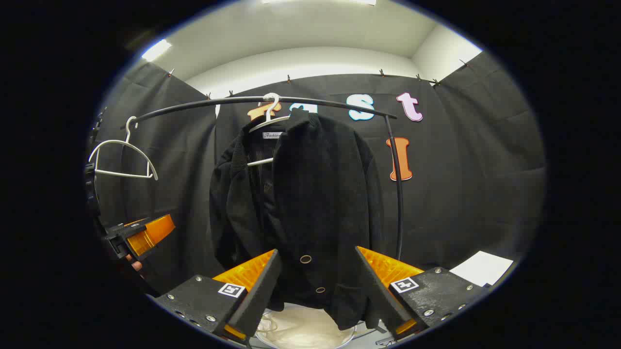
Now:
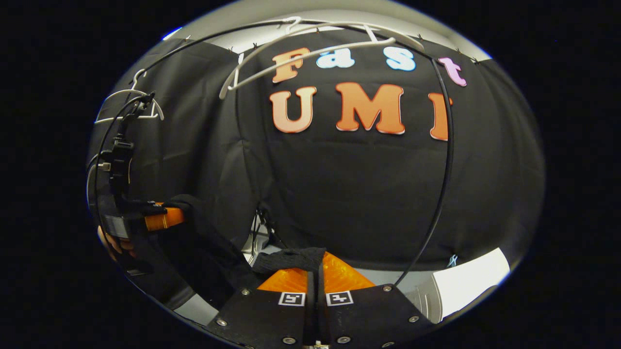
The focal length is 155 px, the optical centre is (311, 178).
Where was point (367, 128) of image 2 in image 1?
hidden
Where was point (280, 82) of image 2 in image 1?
hidden
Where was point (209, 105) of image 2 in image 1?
[191, 161]
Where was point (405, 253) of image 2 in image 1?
hidden
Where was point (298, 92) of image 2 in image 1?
hidden
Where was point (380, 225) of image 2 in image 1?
hidden
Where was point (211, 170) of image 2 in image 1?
[197, 224]
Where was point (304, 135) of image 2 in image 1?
hidden
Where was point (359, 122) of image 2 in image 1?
hidden
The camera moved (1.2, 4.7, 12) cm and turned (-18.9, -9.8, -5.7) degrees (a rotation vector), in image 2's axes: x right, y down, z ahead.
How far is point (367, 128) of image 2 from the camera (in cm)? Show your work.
In image 1: hidden, so can't triangulate
Depth ≈ 70.6 cm
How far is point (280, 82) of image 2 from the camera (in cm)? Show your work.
In image 1: hidden, so can't triangulate
Depth ≈ 83.8 cm
